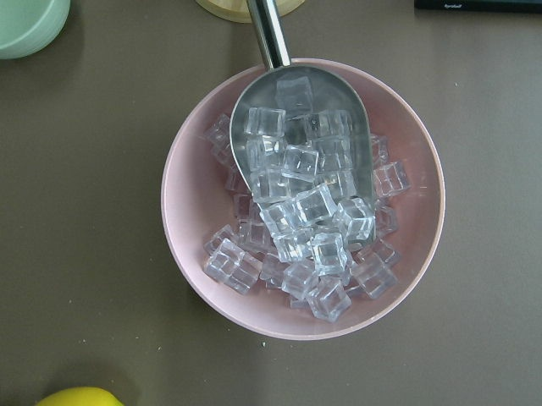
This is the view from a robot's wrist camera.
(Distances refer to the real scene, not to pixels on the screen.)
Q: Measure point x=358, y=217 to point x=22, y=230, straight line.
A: 32.6 cm
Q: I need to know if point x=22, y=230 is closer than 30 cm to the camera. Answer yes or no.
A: no
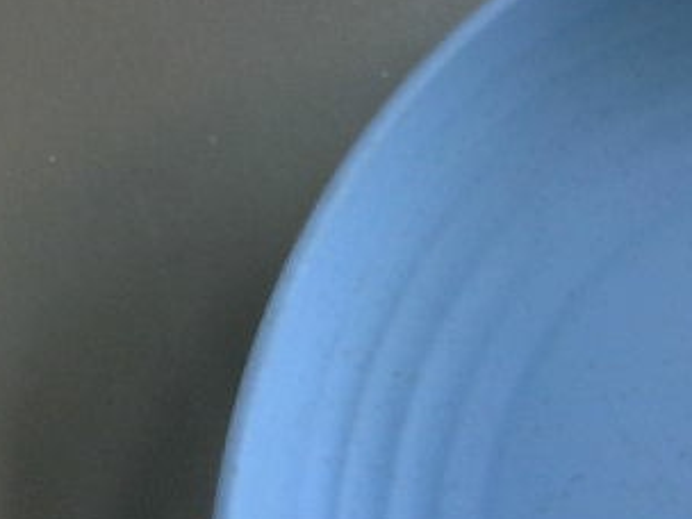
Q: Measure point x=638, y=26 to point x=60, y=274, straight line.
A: 10.0 cm
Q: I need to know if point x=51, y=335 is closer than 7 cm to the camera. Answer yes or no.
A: no
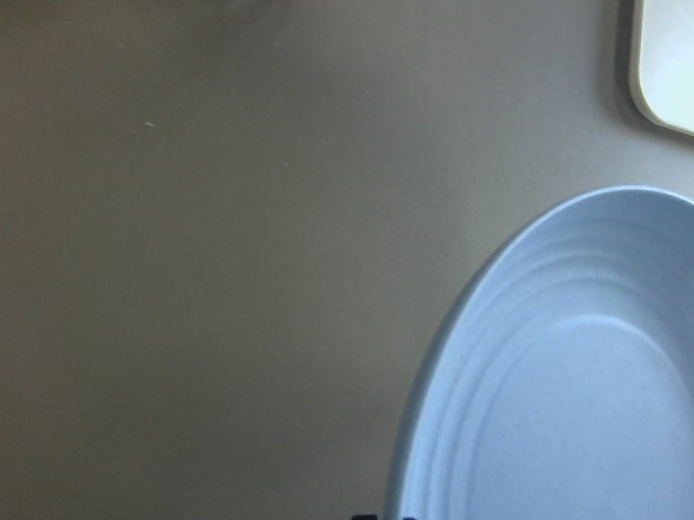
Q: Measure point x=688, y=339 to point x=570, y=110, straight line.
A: 20.1 cm
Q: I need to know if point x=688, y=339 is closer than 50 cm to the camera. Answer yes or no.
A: yes
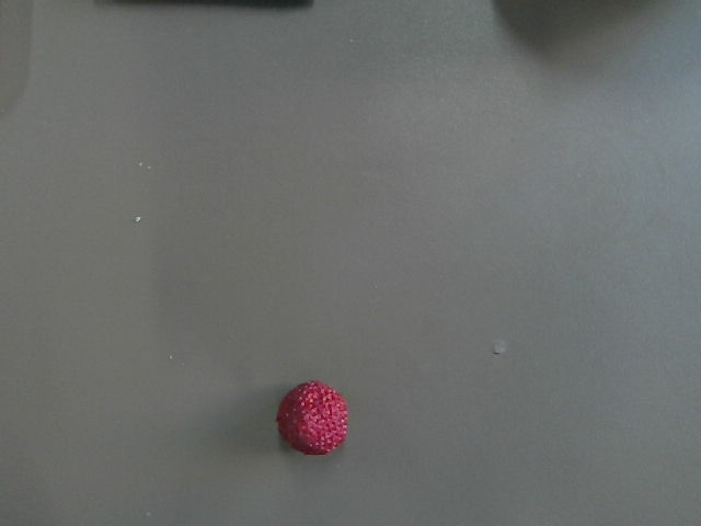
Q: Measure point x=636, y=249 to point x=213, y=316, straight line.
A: 20.4 cm
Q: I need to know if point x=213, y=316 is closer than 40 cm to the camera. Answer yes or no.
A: yes
